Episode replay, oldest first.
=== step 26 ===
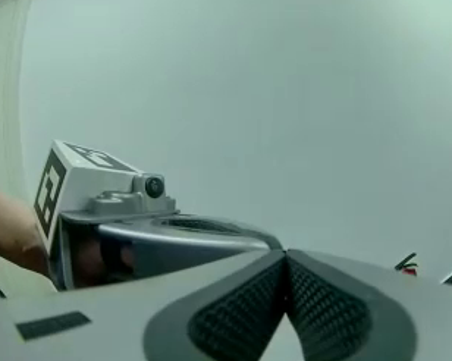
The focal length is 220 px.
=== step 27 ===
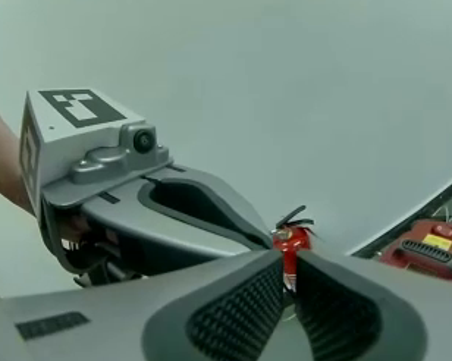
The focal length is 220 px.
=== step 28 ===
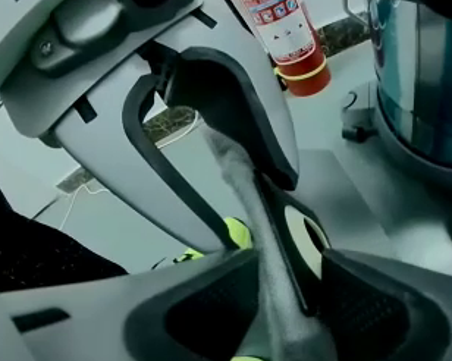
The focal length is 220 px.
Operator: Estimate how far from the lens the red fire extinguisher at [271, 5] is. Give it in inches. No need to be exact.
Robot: Approximately 13 in
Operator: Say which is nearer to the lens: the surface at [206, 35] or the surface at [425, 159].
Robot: The surface at [206, 35]
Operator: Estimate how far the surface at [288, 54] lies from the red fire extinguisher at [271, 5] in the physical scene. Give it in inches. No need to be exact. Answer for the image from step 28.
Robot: Approximately 5 in
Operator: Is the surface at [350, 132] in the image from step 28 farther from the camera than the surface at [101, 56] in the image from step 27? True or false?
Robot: False
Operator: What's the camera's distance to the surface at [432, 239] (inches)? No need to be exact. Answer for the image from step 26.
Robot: Approximately 33 in
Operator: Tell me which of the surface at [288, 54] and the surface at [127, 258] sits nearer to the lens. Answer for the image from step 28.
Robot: The surface at [288, 54]
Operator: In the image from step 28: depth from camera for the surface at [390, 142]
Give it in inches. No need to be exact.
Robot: Approximately 11 in
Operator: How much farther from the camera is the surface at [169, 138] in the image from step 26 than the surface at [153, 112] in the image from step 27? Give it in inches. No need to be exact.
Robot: 7 in
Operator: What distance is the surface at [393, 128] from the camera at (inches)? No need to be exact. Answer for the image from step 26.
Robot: Approximately 31 in
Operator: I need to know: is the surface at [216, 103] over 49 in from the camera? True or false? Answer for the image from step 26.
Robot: False
